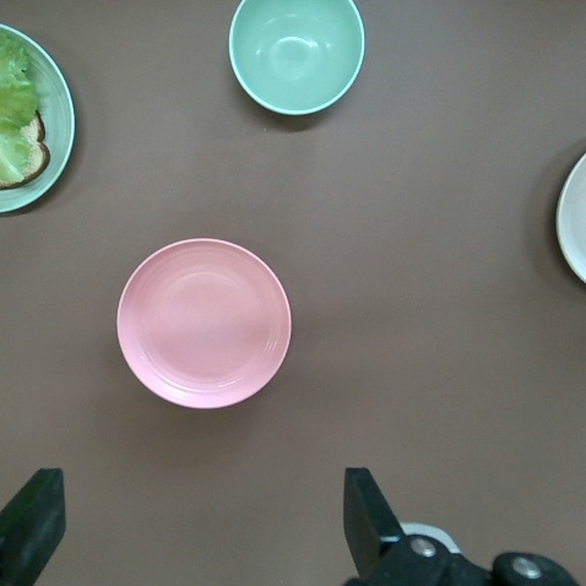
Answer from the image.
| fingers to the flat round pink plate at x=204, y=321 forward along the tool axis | 40.0cm |
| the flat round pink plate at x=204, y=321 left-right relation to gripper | left |
